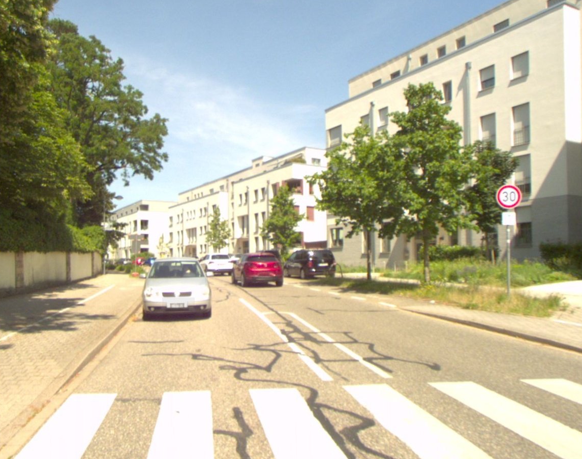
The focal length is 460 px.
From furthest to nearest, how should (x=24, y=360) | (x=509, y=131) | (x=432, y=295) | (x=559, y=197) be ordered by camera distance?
(x=509, y=131), (x=559, y=197), (x=432, y=295), (x=24, y=360)

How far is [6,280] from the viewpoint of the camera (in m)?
13.3

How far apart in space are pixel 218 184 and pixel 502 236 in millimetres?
47537

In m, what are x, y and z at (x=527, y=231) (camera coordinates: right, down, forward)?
(12.57, 0.27, 29.09)

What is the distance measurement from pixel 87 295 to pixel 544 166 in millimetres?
24749

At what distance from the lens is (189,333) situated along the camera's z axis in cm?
923

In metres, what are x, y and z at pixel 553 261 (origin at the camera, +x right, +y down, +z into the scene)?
(11.35, 1.57, 23.68)

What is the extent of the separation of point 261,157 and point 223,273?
33.2m

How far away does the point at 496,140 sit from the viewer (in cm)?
3071

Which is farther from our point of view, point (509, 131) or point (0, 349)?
point (509, 131)

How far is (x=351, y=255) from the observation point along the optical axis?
39092 millimetres

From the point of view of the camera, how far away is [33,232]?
15.0 meters

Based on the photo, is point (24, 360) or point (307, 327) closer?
point (24, 360)

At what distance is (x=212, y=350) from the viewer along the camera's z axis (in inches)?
306

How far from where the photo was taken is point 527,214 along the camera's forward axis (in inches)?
1144

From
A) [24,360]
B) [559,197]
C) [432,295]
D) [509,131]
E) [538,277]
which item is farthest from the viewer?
[509,131]

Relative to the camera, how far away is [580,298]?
595 inches

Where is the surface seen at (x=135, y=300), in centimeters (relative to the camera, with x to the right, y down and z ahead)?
(-535, 238, 1479)

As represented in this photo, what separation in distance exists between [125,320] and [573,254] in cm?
2034

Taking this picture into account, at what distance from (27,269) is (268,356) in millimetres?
11891

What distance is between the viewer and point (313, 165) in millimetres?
52991

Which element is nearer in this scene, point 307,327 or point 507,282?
point 307,327

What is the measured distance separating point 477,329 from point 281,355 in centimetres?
416
